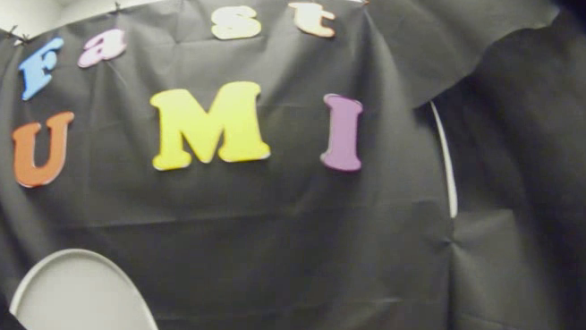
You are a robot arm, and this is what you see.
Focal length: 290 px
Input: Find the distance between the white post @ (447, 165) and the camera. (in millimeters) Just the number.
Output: 898
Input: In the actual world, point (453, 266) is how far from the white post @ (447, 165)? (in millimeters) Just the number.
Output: 405
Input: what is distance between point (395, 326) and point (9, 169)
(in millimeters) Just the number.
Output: 1757
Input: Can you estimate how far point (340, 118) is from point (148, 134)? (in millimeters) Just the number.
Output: 678
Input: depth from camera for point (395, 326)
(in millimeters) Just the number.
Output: 878
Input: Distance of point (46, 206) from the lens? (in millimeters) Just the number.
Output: 800
